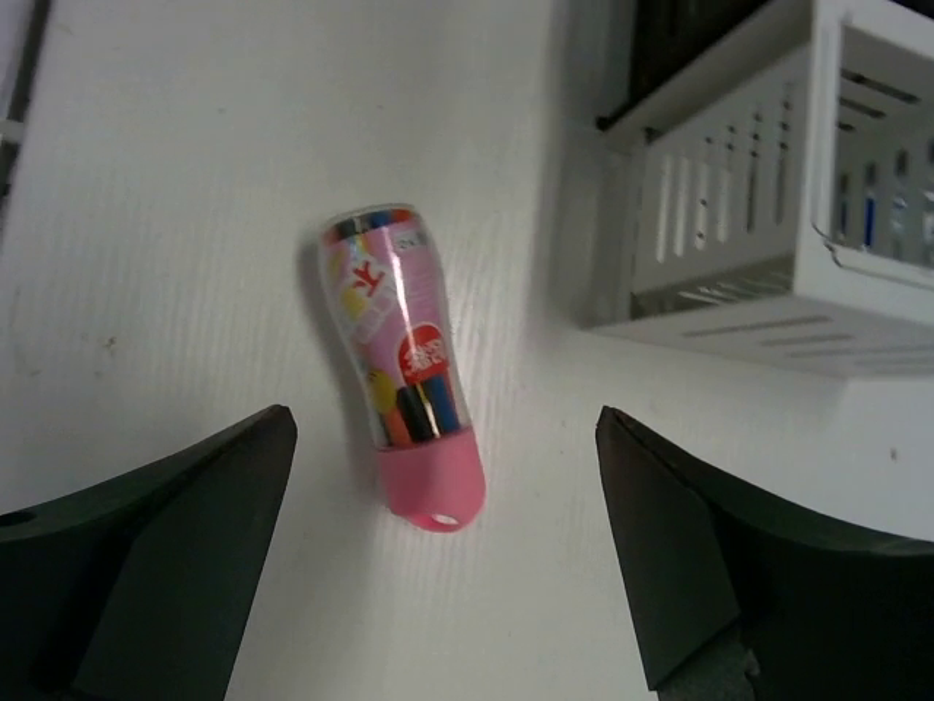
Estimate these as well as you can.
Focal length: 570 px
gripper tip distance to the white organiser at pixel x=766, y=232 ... 4.9in
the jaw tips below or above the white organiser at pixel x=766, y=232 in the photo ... below
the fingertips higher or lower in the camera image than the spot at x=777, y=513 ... higher
